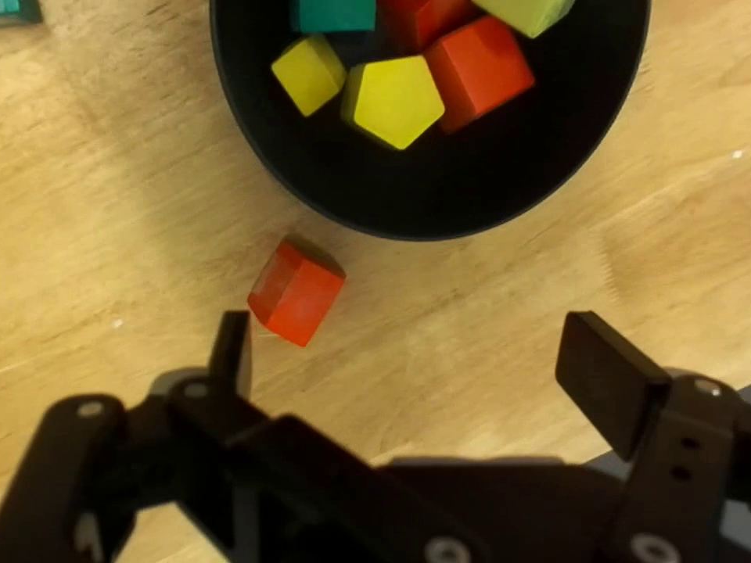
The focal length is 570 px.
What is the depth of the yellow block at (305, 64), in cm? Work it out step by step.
Actual span ≈ 2.8 cm
Endpoints: (292, 45), (330, 99)
Apparent span = √((330 - 292)² + (99 - 45)²) = 66 px
Depth = focal length × actual span / apparent span = 570 × 2.8 / 66 = 24.2 cm
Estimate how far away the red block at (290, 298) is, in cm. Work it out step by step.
Actual span ≈ 4.0 cm
Endpoints: (272, 331), (313, 258)
Apparent span = √((313 - 272)² + (331 - 258)²) = 84 px
Depth = focal length × actual span / apparent span = 570 × 4.0 / 84 = 27.1 cm
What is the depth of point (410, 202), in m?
0.262
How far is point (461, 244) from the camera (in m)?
0.312
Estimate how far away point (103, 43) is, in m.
0.264
